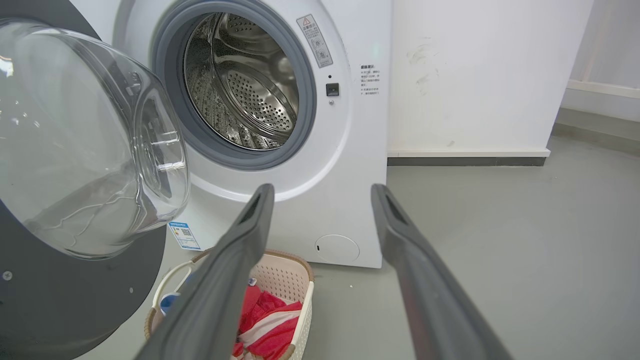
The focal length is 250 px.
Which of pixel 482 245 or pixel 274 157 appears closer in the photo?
pixel 274 157

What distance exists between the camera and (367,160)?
0.47 metres

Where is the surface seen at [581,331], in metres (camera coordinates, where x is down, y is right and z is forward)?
(0.320, 0.552, 0.478)

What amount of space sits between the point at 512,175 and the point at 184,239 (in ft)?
3.95

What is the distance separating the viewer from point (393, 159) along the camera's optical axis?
1105 mm

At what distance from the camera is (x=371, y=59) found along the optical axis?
38.0 centimetres

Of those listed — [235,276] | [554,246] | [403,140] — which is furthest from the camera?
[403,140]

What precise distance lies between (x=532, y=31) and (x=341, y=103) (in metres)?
0.81

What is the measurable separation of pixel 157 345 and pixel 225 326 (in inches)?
0.65

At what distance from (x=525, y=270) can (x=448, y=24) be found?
779 mm

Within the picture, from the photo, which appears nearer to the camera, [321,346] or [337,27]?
[337,27]

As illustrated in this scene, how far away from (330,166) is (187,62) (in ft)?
1.30

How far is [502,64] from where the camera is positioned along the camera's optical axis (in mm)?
832

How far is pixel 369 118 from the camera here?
0.43 meters

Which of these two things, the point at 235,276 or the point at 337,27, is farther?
the point at 337,27

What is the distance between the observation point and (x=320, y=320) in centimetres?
57.7

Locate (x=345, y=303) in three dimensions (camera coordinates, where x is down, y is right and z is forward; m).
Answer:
(0.306, 0.068, 0.604)

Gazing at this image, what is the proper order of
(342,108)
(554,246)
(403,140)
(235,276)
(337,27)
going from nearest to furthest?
(235,276), (337,27), (342,108), (554,246), (403,140)

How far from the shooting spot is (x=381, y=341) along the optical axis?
52.3cm

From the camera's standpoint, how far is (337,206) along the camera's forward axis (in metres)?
0.55

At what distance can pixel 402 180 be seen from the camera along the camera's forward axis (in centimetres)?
102.3

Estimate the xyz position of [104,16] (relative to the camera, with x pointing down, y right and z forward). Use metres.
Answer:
(-0.293, -0.385, 0.429)

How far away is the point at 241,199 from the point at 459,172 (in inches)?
34.83
